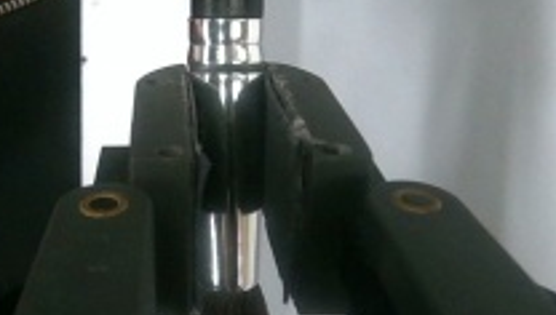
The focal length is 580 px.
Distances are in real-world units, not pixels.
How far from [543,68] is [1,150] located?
167 mm

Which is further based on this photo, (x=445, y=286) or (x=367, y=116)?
(x=367, y=116)

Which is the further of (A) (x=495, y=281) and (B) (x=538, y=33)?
(B) (x=538, y=33)

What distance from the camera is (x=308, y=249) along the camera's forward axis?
0.078 m

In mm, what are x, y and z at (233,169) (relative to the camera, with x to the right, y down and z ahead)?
(-7, 2, 89)

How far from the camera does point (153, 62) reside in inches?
6.89

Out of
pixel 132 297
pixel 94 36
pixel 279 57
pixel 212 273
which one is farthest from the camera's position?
pixel 94 36

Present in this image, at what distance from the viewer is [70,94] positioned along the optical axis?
197 millimetres

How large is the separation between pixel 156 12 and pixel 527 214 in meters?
0.113

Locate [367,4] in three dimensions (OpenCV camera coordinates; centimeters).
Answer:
(2.1, -3.8, 14.7)

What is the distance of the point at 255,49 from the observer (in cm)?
8.6

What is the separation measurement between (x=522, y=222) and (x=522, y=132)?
2.0cm

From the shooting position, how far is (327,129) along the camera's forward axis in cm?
7.8

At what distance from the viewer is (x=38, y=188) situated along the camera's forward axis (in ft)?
0.658

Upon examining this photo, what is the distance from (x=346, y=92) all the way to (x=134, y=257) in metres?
0.099

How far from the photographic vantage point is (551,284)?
13.5 cm

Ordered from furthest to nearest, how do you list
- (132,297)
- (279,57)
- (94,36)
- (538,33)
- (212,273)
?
(94,36) > (279,57) > (538,33) > (212,273) > (132,297)

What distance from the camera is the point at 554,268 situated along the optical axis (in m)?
0.135

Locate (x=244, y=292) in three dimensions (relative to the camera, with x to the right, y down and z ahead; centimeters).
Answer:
(-0.6, 2.2, 9.5)

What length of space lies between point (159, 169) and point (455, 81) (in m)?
0.091

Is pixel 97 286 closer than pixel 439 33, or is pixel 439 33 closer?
pixel 97 286

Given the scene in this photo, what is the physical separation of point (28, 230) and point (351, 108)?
0.125 meters

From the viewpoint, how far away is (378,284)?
71 millimetres
